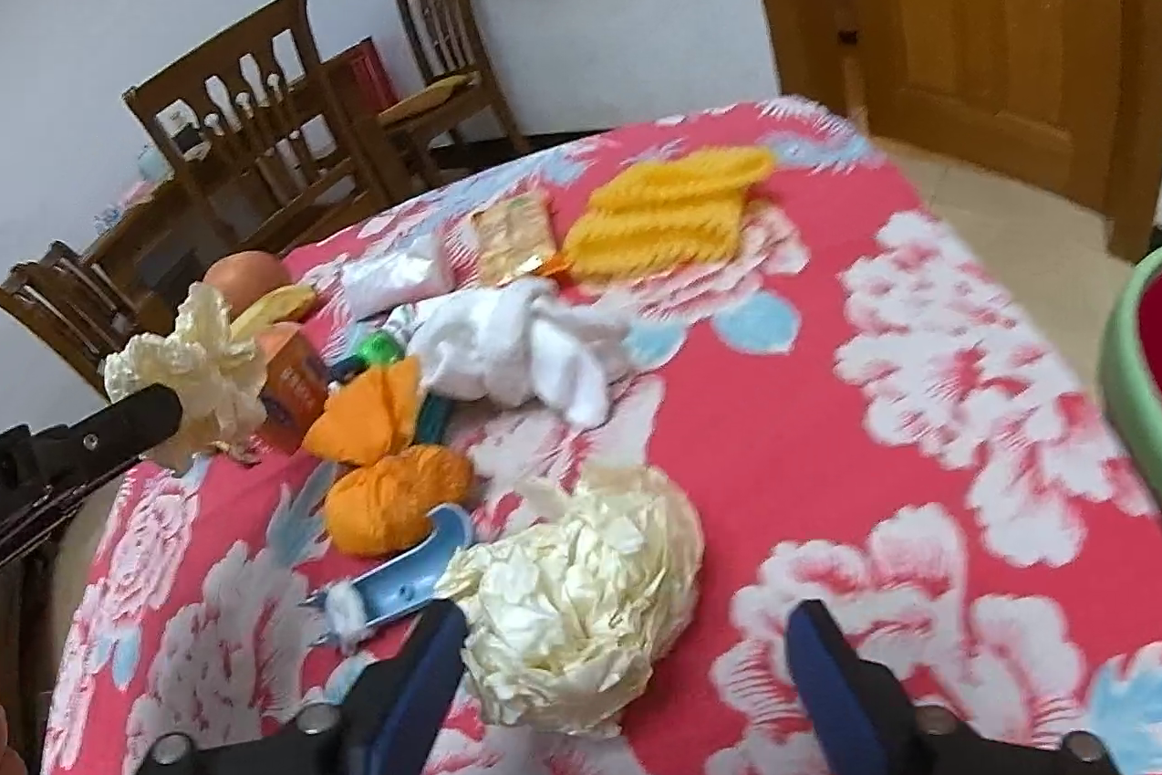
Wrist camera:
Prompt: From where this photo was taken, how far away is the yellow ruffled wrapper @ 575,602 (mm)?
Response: 118 mm

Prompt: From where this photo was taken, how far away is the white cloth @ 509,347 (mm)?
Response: 184 mm

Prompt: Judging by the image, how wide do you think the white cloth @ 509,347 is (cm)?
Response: 4.8 cm

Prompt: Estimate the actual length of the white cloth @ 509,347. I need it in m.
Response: 0.081 m

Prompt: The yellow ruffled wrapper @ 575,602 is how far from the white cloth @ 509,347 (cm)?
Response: 10.0 cm

